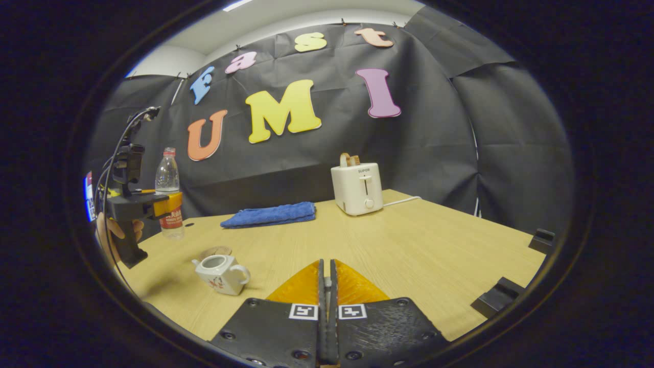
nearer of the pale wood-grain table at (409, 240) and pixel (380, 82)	The pale wood-grain table at (409, 240).
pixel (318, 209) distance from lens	695 millimetres.
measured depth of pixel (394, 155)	719 millimetres.
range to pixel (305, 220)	560 millimetres.
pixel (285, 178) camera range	782 millimetres.
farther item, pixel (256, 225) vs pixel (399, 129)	Pixel (399, 129).
